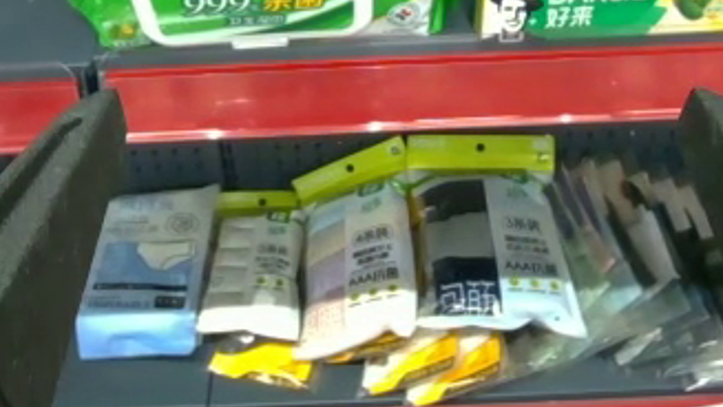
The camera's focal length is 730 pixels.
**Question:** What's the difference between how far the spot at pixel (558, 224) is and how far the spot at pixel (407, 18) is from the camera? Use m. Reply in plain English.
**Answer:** About 0.456 m further away.

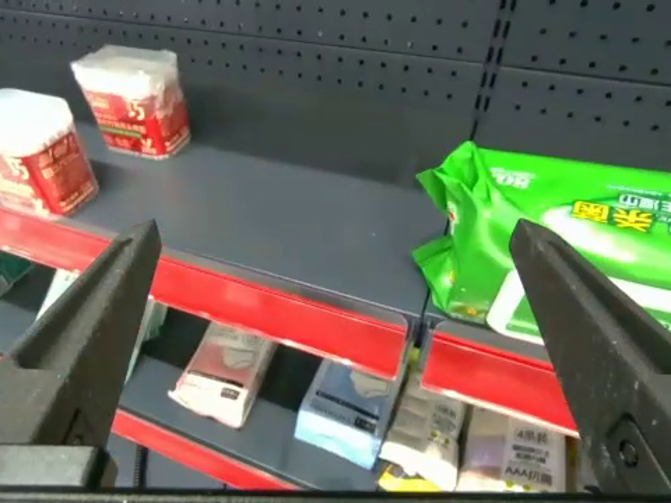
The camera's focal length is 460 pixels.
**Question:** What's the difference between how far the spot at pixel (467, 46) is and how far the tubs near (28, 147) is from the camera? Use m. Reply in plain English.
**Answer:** About 0.139 m further away.

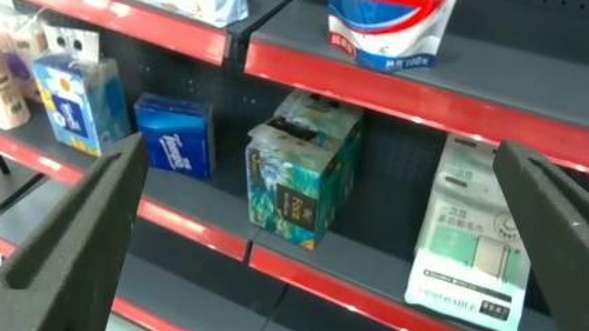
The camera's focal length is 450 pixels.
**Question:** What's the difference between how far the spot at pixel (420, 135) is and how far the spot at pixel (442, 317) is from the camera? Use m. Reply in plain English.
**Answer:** About 0.144 m further away.

